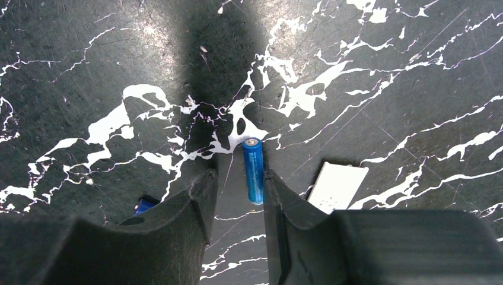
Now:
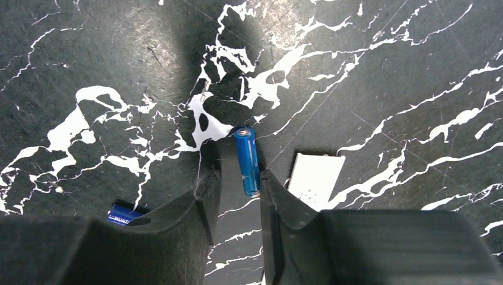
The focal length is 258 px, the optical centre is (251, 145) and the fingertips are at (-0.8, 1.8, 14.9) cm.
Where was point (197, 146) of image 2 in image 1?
[230, 149]
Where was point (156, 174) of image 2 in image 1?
[187, 173]
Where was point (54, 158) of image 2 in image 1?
[90, 151]
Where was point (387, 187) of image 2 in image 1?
[401, 199]
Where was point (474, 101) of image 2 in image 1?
[493, 124]
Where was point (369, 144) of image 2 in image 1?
[391, 158]
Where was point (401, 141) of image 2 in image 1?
[420, 157]
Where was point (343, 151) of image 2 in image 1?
[366, 162]
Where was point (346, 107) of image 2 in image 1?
[375, 122]
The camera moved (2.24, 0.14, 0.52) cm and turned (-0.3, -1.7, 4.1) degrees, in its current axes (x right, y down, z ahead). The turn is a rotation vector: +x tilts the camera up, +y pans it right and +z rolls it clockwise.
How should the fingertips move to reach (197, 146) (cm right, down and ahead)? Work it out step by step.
In image 1: (230, 149)
Lens distortion: small
Corrected for the turn = (230, 149) rotated by (0.3, 1.7, -4.1) degrees = (238, 149)
Disparity in x = 238 - 197 = 41 px
Pixels from centre = 238 - 251 = -13 px
Depth = (focal length * move right - pixels from centre * move ahead) / disparity = (258 * 2.24 - (-13) * 0.52) / 41 = (577.92 - (-6.76)) / 41 = 584.68 / 41 = 14.3 cm
Right of the camera = (x - centre x) * depth / focal length = (197 - 251) * 14.3 / 258 = -3.0 cm
Down from the camera = (y - centre y) * depth / focal length = (146 - 145) * 14.3 / 258 = 0.1 cm
Offset = (right, down, depth) - fingertips = (-3.0, 0.1, 14.3) - (-0.8, 1.8, 14.9) = (-2.2, -1.7, -0.6) cm
Between the fingers? maybe
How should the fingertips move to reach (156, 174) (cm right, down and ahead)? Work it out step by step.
In image 1: (187, 173)
Lens distortion: small
Corrected for the turn = (187, 173) rotated by (0.3, 1.7, -4.1) degrees = (197, 176)
Disparity in x = 197 - 156 = 41 px
Pixels from centre = 197 - 251 = -54 px
Depth = (focal length * move right - pixels from centre * move ahead) / disparity = (258 * 2.24 - (-54) * 0.52) / 41 = (577.92 - (-28.08)) / 41 = 606 / 41 = 14.8 cm
Right of the camera = (x - centre x) * depth / focal length = (156 - 251) * 14.8 / 258 = -5.4 cm
Down from the camera = (y - centre y) * depth / focal length = (174 - 145) * 14.8 / 258 = 1.7 cm
Offset = (right, down, depth) - fingertips = (-5.4, 1.7, 14.8) - (-0.8, 1.8, 14.9) = (-4.6, -0.1, -0.1) cm
Between the fingers? maybe
